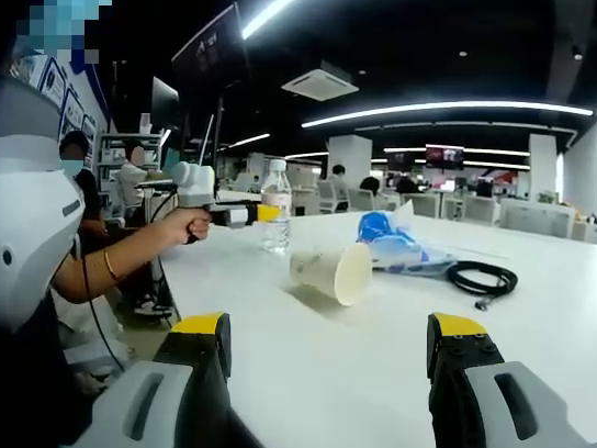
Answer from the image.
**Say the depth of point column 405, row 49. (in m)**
2.36 m.

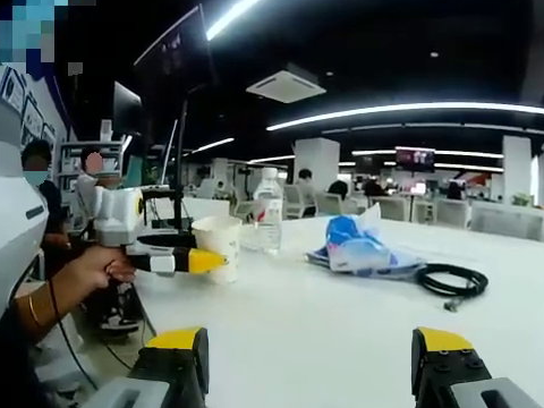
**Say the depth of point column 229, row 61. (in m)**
3.22 m.

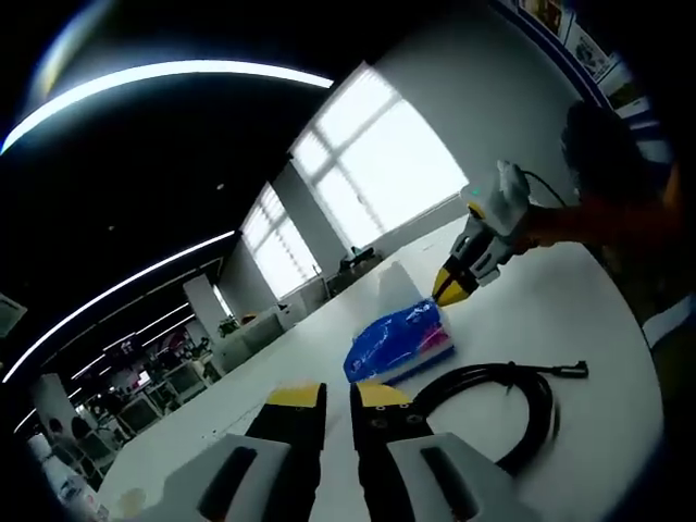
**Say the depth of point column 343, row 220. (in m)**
3.00 m.

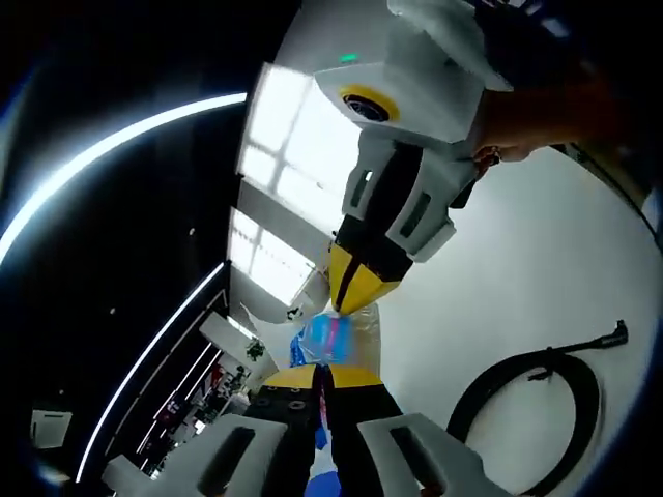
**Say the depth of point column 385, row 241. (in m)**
0.14 m.

